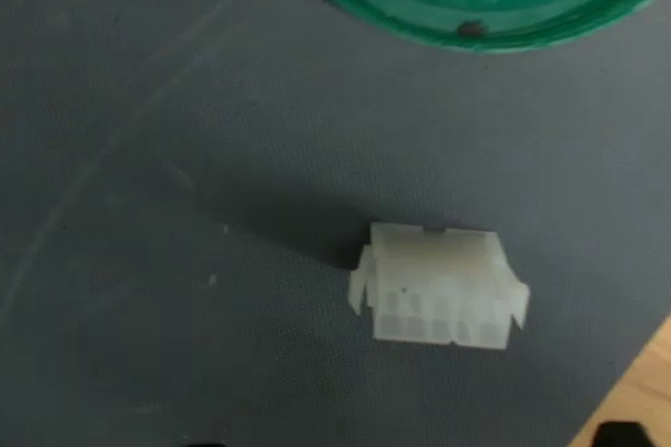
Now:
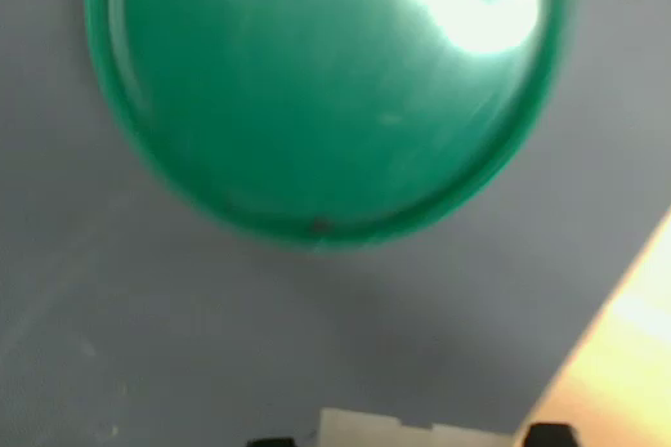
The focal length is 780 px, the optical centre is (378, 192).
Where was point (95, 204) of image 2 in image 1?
out of view
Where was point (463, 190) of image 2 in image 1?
out of view
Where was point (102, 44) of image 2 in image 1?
out of view
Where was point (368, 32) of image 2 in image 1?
out of view
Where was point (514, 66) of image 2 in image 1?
out of view
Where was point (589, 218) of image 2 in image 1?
out of view
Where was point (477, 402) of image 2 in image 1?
[650, 250]
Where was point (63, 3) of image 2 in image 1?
out of view
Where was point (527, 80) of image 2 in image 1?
out of view
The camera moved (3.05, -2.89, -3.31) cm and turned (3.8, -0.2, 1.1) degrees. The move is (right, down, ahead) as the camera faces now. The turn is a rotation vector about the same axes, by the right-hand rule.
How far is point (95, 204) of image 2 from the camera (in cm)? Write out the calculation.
In image 1: out of view, so can't triangulate
Depth ≈ 16.5 cm
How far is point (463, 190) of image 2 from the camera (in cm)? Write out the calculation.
In image 1: out of view, so can't triangulate
Depth ≈ 16.3 cm
